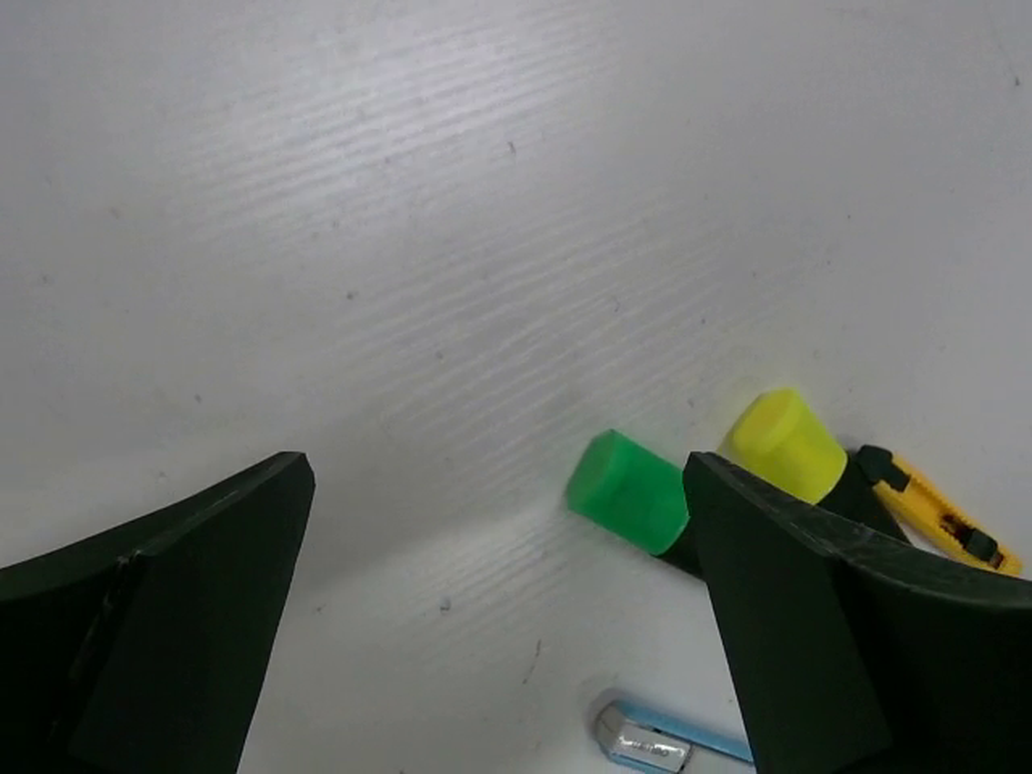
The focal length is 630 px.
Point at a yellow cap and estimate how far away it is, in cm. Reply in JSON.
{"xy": [779, 442], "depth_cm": 19.0}
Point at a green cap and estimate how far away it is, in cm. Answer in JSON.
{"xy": [629, 491], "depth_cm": 17.7}
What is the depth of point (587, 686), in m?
0.197
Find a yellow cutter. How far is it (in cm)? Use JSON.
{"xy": [905, 491], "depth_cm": 21.9}
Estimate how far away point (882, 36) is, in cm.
20.6
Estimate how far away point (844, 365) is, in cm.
21.5
